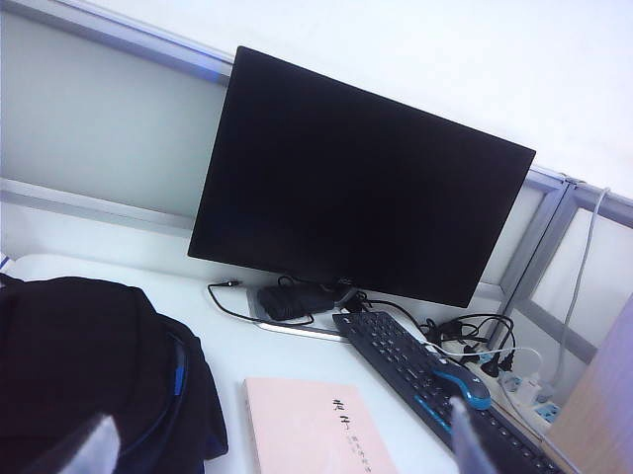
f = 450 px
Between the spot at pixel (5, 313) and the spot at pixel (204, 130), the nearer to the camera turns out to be the spot at pixel (5, 313).
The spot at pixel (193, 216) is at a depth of 31.7 inches.
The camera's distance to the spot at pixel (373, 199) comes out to 29.9 inches.
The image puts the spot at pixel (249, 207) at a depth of 27.9 inches.
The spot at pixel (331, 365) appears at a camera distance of 27.5 inches.
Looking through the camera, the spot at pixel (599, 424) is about 28.0 inches away.
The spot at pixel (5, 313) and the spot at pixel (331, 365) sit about 17.0 inches from each other.
